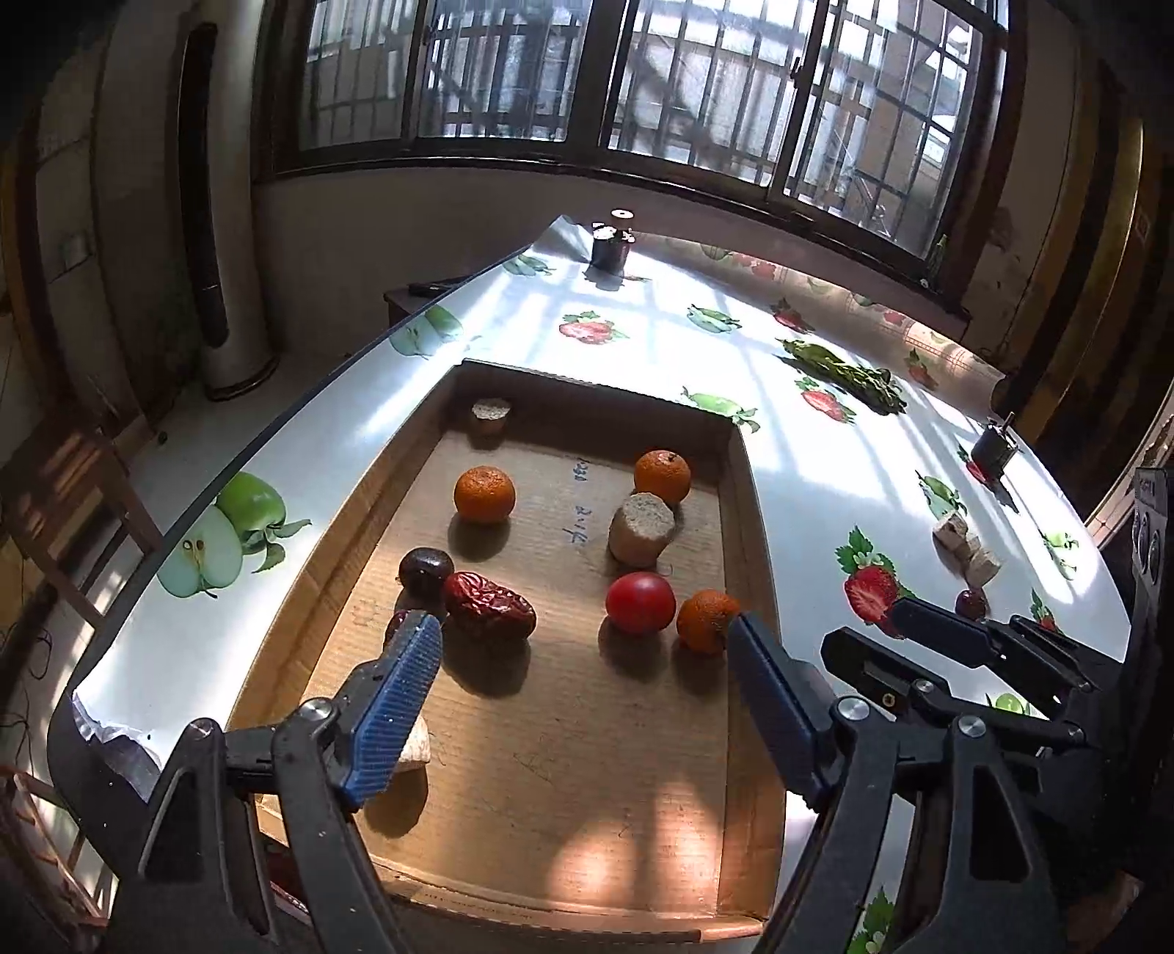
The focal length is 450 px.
### Guess the length of the small red date at (478, 604). Answer in centimetres. Just the number.
4.3

### the red tomato how wide
Answer in centimetres. Just the number.
3.2

### Please tell me whether the shallow cardboard tray or the red tomato is farther from the camera.
red tomato

